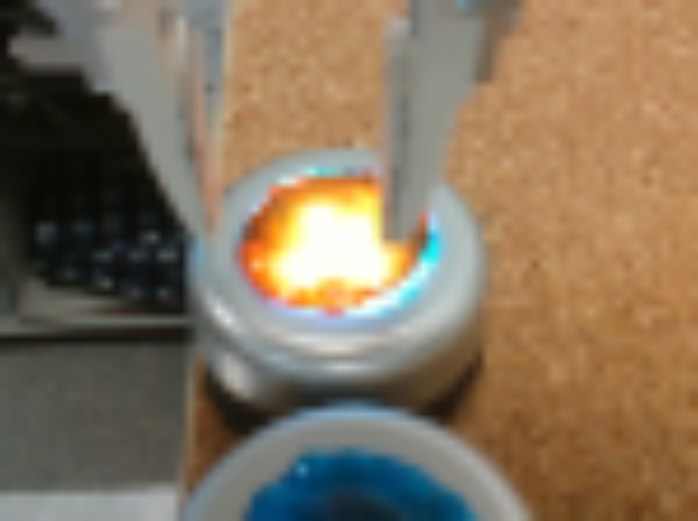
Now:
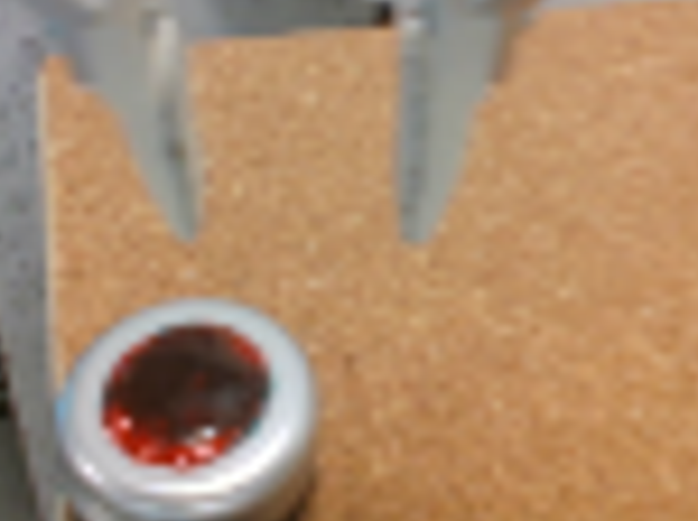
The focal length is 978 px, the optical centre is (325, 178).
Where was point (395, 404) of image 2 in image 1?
[585, 307]
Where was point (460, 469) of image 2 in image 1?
[659, 390]
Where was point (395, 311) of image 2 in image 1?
[597, 207]
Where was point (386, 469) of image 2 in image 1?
[566, 376]
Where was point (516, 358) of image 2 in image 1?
out of view
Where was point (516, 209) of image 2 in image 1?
out of view
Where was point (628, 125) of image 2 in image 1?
out of view
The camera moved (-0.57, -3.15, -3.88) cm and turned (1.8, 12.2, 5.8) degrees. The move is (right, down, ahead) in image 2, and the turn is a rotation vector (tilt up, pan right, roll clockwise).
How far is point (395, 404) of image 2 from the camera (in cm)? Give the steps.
Same point in image 1: (585, 307)
Lens distortion: small
Without the rotation = (585, 307) rotated by (-1.8, -12.2, -5.8) degrees = (385, 318)
Parallax in y = 318 - 404 = -86 px
Pixels from centre = 318 - 178 = 140 px
Depth = (focal length * move down - pixels from centre * move ahead) / parallax = (978 * (-3.15) - 140 * (-3.88)) / (-86) = (-3080.7 - (-543.2)) / (-86) = -2537.5 / (-86) = 29.5 cm
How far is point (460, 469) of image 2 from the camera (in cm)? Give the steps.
Same point in image 1: (659, 390)
Lens distortion: small
Without the rotation = (659, 390) rotated by (-1.8, -12.2, -5.8) degrees = (461, 388)
Parallax in y = 388 - 469 = -81 px
Pixels from centre = 388 - 178 = 210 px
Depth = (focal length * move down - pixels from centre * move ahead) / parallax = (978 * (-3.15) - 210 * (-3.88)) / (-81) = (-3080.7 - (-814.8)) / (-81) = -2265.9 / (-81) = 28.0 cm
